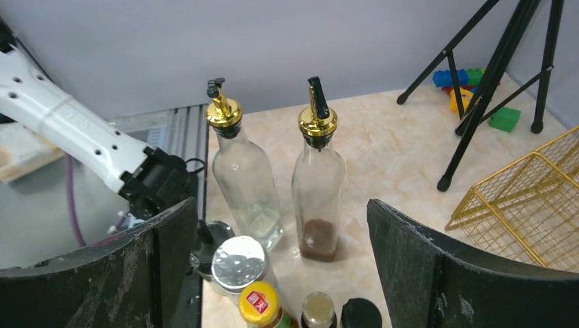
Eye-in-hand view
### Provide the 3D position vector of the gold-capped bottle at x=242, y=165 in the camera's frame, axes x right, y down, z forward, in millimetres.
[-51, 0, 319]

